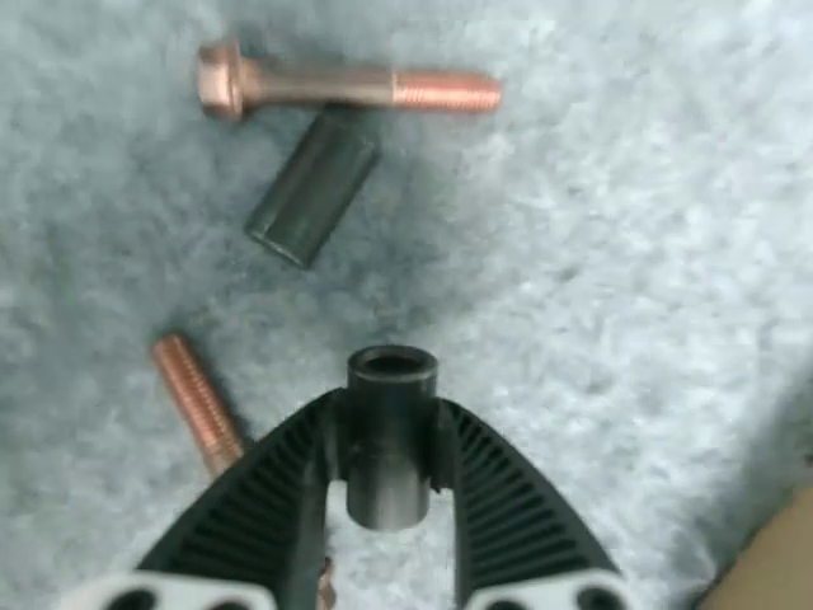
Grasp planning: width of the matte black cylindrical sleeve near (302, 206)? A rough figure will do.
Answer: 17 millimeters
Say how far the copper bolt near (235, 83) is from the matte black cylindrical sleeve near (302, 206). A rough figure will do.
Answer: 31 millimeters
